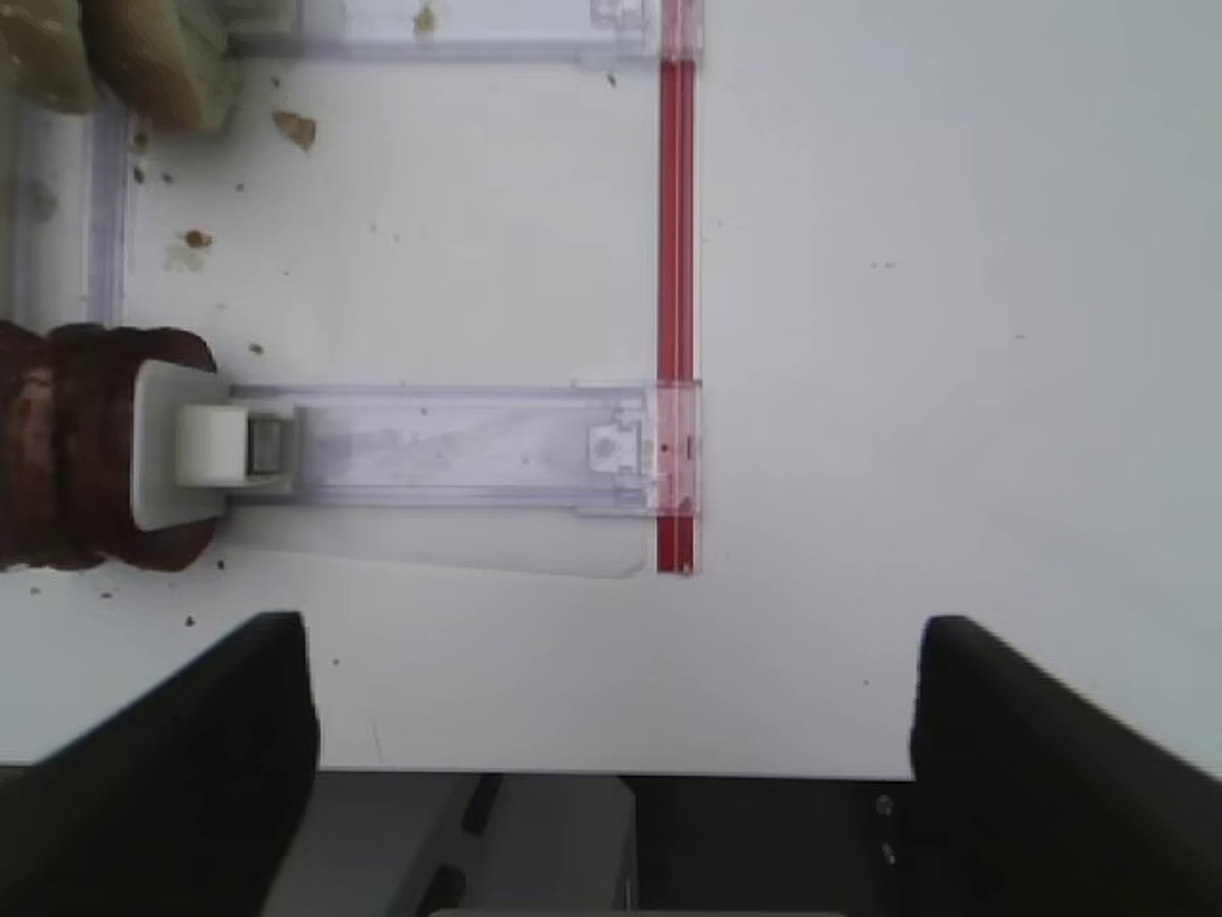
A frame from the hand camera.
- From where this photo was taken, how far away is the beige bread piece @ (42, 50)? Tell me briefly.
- The beige bread piece @ (42, 50) sits 7.7 in from the camera.
